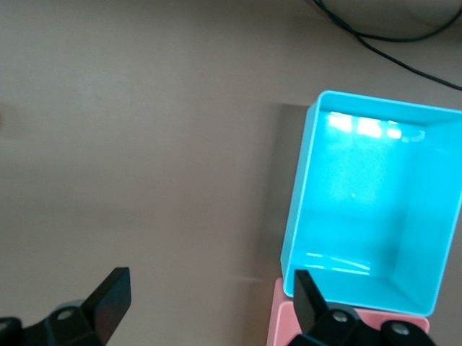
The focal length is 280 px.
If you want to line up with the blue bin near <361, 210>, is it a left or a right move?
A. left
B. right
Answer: B
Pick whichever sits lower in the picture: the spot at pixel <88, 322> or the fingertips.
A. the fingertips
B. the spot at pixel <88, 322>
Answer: B
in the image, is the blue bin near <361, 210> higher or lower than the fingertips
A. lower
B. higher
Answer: B
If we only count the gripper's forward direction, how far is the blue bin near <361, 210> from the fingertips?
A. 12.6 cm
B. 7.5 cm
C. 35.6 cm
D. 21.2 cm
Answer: C
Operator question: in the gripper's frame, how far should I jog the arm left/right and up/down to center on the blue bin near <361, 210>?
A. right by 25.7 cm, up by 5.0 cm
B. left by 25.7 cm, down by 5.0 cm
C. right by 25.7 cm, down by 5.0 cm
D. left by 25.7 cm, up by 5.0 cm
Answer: C
